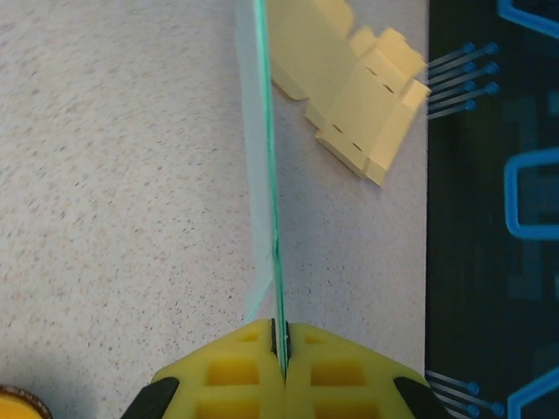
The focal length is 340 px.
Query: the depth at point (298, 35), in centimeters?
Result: 51.9 centimeters from the camera.
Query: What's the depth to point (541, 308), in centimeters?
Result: 51.0 centimeters from the camera.
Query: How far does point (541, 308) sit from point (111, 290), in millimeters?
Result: Roughly 596 millimeters in a straight line.
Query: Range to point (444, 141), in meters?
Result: Roughly 0.660 meters from the viewpoint.
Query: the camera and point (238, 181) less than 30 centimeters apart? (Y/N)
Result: N.
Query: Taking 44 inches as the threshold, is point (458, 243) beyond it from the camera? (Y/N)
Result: N.
